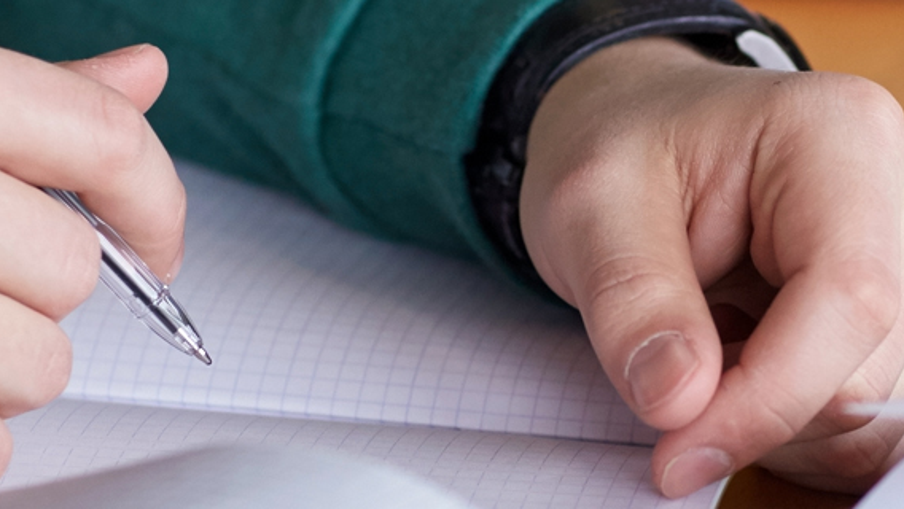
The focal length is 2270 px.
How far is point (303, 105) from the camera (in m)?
0.57
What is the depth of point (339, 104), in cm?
57.5
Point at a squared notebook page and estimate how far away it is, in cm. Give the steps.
Position in the image: (342, 328)
Opposite edges: (88, 296), (648, 430)
Size in pixels = sqrt((648 - 88)^2 + (430 - 296)^2) = 576 px
True size: about 12.5 cm
Distance = focal length * true size / size in pixels = 2270 * 12.5 / 576 = 49.3 cm
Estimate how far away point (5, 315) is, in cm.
39.1
